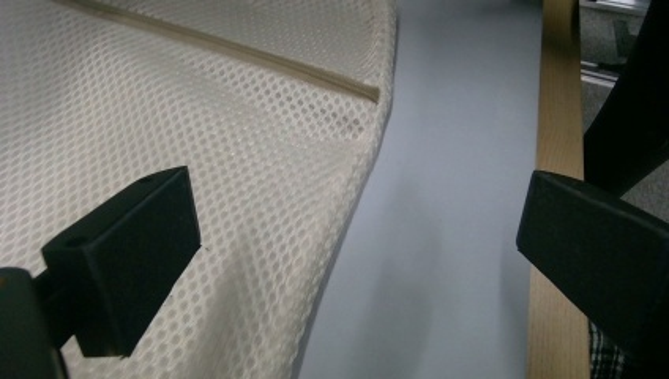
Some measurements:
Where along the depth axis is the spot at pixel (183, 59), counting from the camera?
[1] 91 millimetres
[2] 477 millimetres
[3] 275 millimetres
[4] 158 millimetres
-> [4] 158 millimetres
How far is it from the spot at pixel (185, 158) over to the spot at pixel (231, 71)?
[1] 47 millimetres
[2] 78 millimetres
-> [1] 47 millimetres
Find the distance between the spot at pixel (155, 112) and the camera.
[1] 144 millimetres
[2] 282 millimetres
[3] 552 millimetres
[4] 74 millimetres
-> [1] 144 millimetres
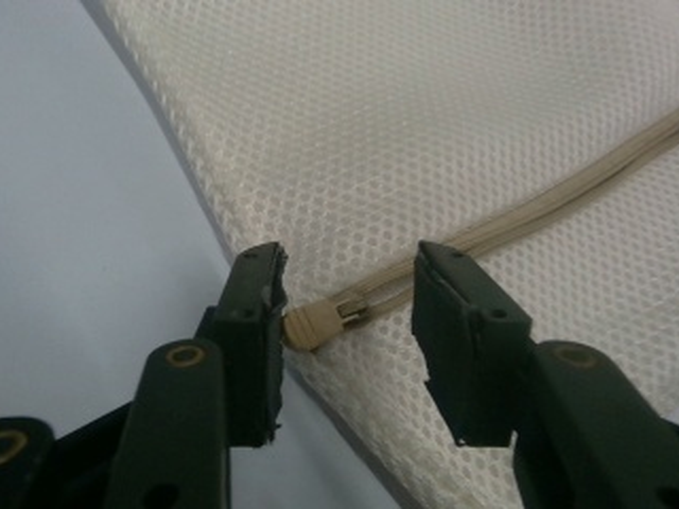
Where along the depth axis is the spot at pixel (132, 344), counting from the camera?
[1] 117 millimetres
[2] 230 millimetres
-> [1] 117 millimetres
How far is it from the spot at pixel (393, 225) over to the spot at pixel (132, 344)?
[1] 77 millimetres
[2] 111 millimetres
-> [1] 77 millimetres
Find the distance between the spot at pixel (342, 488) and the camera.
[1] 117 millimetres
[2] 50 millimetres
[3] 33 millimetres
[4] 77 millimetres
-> [1] 117 millimetres
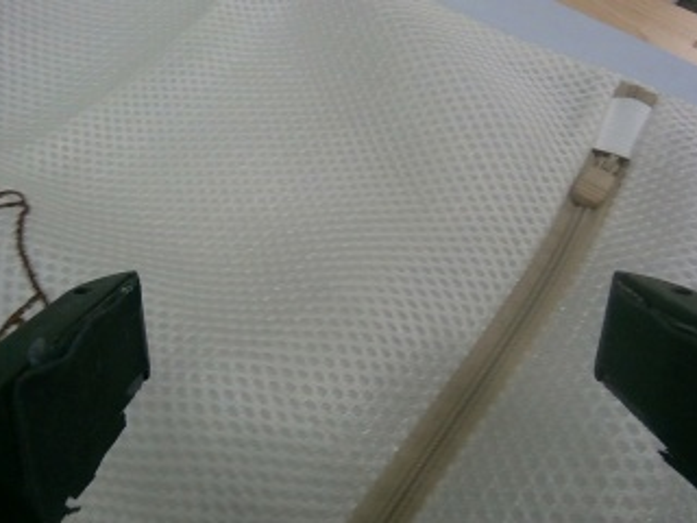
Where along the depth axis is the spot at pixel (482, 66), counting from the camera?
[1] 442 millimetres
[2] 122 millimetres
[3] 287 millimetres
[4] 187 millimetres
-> [4] 187 millimetres
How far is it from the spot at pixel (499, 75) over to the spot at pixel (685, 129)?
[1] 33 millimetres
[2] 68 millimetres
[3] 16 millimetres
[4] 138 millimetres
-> [2] 68 millimetres
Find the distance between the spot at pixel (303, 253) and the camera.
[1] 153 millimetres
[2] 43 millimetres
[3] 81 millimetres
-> [1] 153 millimetres
